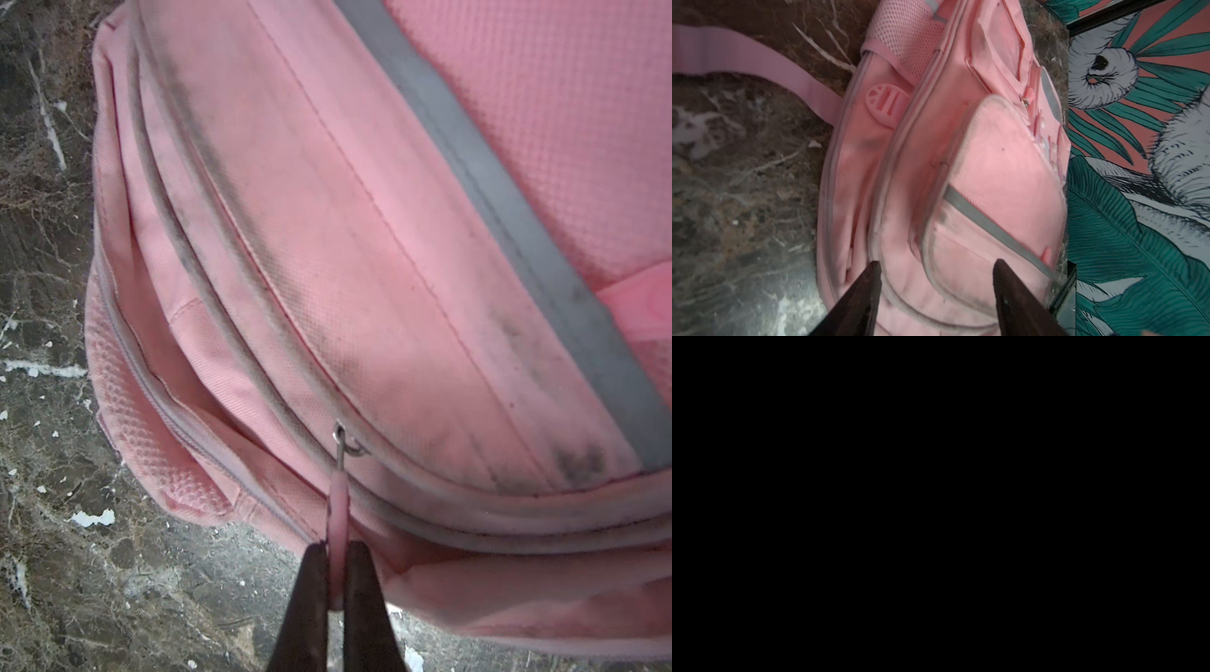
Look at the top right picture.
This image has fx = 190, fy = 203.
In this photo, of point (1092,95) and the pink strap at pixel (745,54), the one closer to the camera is the pink strap at pixel (745,54).
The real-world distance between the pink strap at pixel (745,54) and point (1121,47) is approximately 78.2 centimetres.
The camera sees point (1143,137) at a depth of 50.5 centimetres.
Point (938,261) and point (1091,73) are 72.1 centimetres apart.
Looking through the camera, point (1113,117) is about 54.5 centimetres away.
